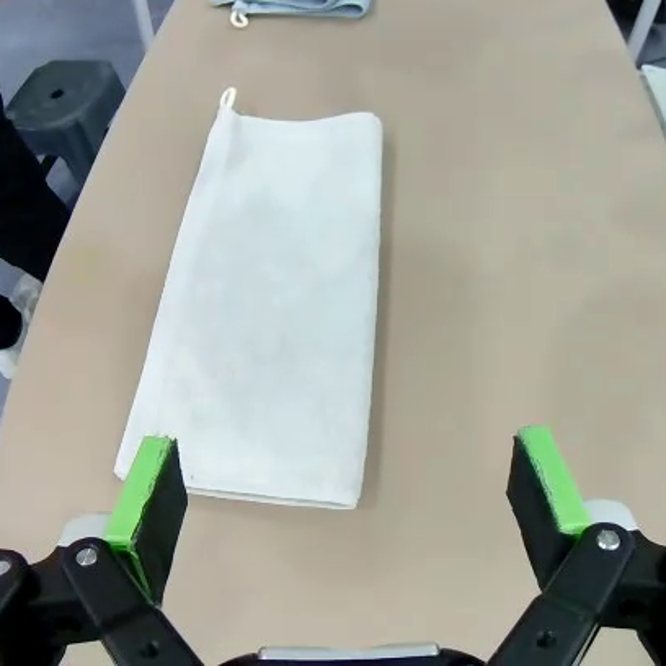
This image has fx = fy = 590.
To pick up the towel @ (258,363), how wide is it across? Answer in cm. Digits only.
17.0
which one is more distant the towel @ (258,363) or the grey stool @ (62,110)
grey stool
